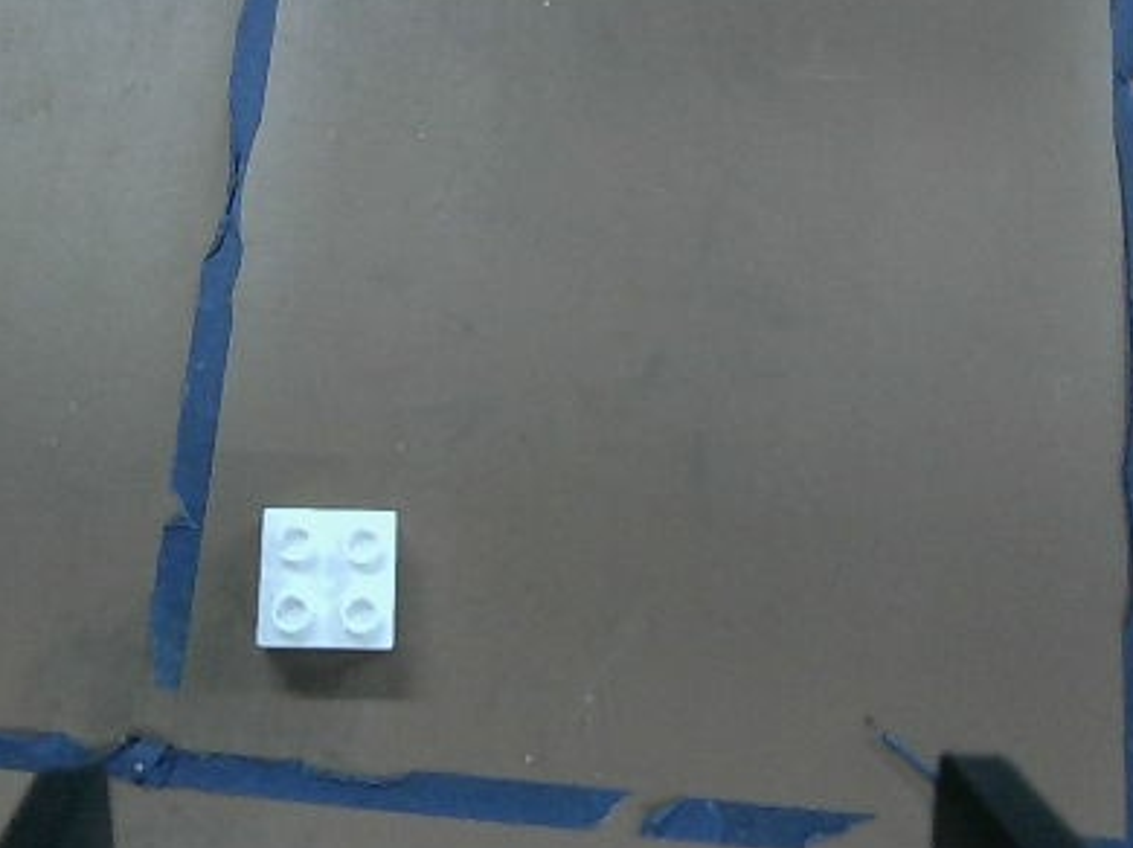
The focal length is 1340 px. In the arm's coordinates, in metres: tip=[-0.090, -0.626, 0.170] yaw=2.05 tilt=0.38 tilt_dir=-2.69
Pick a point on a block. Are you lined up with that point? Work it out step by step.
Block: at (329, 561)
Spot straight below the gripper: (464, 753)
Error right in the picture ≈ -0.031 m
Error up in the picture ≈ 0.044 m
Picture right, in the arm's axes = (cos(yaw), sin(yaw)) = (cos(2.05), sin(2.05)) = (-0.461, 0.887)
Picture up, in the arm's axes = (-sin(yaw), cos(yaw)) = (-0.887, -0.461)
Move = error right × picture right + error up × picture up = -0.031 × (-0.461, 0.887) + 0.044 × (-0.887, -0.461) = (-0.025, -0.048) m
Target = tip + move = (-0.090, -0.626) + (-0.025, -0.048) = (-0.115, -0.674) m
Distance to move = √((-0.025)² + (-0.048)²) = 0.054 m
Lined up (within 0.02 m)? 0.054 ≥ 0.02, so no
